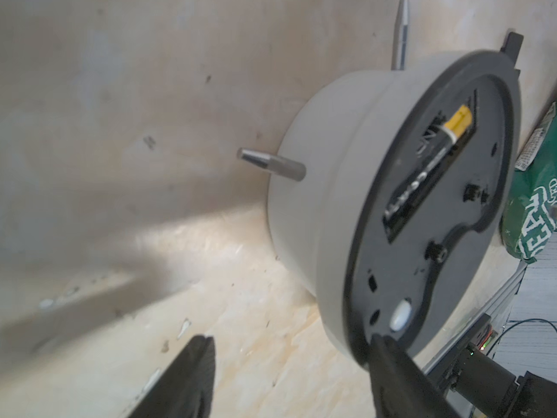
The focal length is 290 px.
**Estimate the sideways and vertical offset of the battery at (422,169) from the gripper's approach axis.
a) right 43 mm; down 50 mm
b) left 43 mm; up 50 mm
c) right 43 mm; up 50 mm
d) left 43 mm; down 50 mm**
c) right 43 mm; up 50 mm

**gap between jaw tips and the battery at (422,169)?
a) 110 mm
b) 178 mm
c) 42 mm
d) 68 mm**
d) 68 mm

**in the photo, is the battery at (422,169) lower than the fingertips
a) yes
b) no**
b) no

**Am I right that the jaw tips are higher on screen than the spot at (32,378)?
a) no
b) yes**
b) yes

